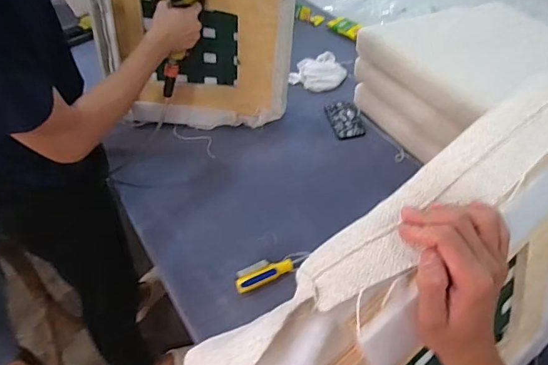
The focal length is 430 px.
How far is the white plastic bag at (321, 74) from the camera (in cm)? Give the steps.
Edges: (289, 84), (343, 65)
Physical size ≈ 18.8 cm
Size in pixels = √((343 − 289)² + (84 − 65)²) = 57 px
Distance = focal length × physical size / size in pixels = 430 × 18.8 / 57 = 141.8 cm
